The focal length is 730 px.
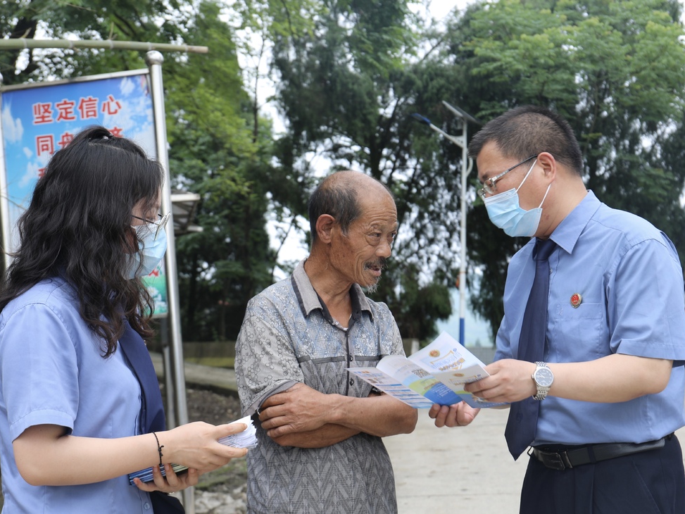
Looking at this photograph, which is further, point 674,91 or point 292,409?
point 674,91

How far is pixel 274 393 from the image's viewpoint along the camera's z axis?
230 cm

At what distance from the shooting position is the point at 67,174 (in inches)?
69.4

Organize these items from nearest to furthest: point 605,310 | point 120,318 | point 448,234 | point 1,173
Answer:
point 120,318
point 605,310
point 1,173
point 448,234

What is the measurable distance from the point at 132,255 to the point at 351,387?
0.97 m

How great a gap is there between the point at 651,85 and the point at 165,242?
63.3 ft

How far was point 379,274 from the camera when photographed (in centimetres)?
262

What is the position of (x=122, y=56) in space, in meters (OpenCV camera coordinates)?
(-2.52, -2.29, 8.30)

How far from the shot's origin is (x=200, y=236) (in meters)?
18.8

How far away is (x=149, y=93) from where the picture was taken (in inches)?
171

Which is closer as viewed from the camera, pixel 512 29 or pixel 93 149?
pixel 93 149

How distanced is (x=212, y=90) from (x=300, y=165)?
9.98 metres

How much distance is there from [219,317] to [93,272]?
751 inches

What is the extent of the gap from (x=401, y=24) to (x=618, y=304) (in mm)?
15841

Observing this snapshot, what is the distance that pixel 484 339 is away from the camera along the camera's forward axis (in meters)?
21.5

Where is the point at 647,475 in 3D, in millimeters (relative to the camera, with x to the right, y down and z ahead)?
(889, 637, 2120)

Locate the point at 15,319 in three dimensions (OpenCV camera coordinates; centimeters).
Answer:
(-73, 14, 161)

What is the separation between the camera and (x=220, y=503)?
603 centimetres

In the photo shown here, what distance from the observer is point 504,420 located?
32.1 feet

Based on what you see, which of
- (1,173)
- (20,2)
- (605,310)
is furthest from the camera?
(20,2)

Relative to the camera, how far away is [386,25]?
655 inches

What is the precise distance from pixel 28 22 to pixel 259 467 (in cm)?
693

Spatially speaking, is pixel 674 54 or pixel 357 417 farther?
pixel 674 54
